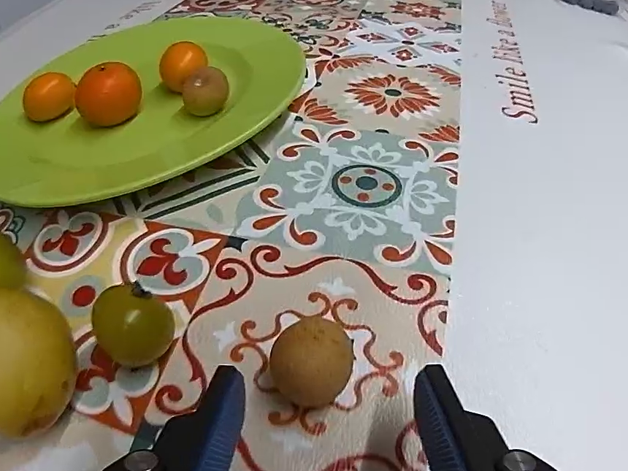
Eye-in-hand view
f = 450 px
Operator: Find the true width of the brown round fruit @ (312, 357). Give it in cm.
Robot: The estimated width of the brown round fruit @ (312, 357) is 2.4 cm.
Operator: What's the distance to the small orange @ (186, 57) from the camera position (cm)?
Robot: The small orange @ (186, 57) lies at roughly 24.3 cm from the camera.
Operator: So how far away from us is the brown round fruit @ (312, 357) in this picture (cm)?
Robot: The camera is separated from the brown round fruit @ (312, 357) by 12.7 cm.
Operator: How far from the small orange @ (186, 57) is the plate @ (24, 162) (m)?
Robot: Straight-line distance, the plate @ (24, 162) to the small orange @ (186, 57): 0.114 m.
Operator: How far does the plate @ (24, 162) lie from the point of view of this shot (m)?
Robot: Along the camera's viewing axis, the plate @ (24, 162) is 0.209 m out.
